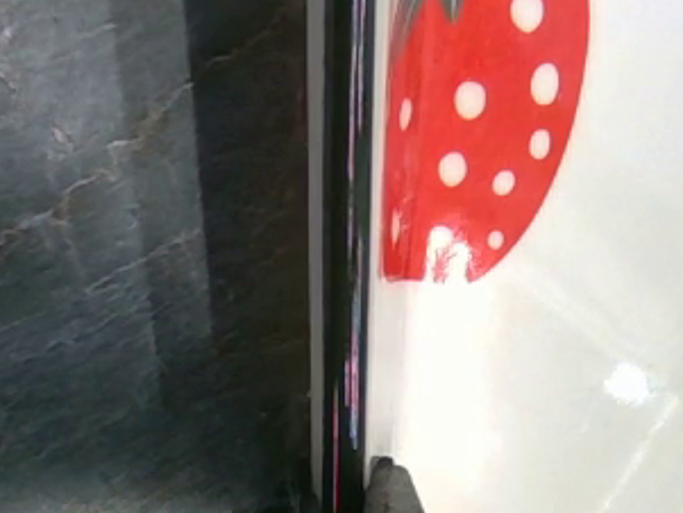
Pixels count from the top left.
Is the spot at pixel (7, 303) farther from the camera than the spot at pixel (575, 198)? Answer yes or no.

No.

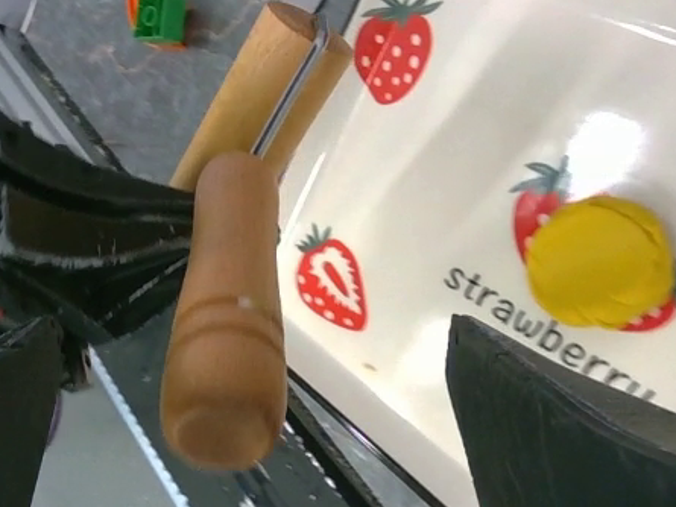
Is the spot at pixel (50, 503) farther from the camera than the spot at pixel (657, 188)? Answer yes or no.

Yes.

